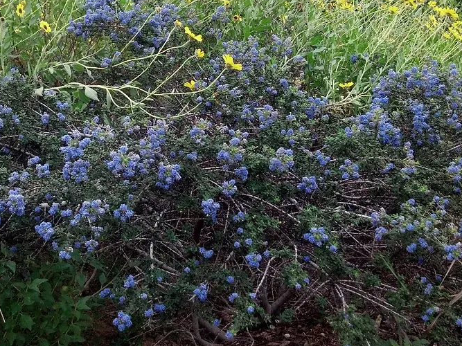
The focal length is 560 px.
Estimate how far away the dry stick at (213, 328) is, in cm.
212.1
